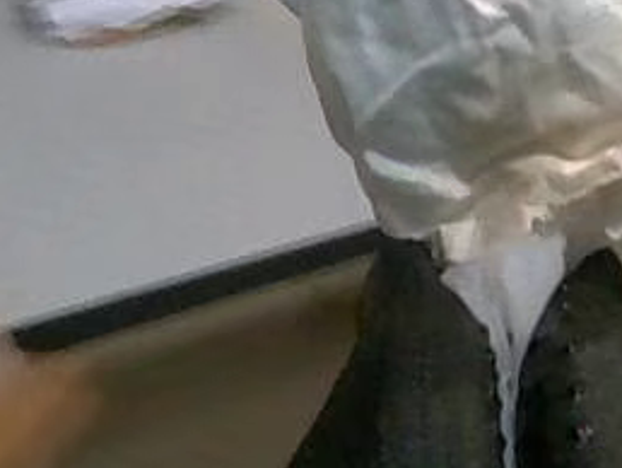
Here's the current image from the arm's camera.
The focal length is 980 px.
Input: Compute the depth of the crumpled white plastic wad at pixel (534, 1) in camera coordinates. Roughly is fine.
Output: 0.08 metres
Input: Compute the depth of the spot at (384, 435) in camera coordinates. Roughly is fine.
Output: 0.06 metres
Input: Compute the depth of the spot at (59, 319) in camera coordinates. Roughly is fine.
Output: 0.28 metres
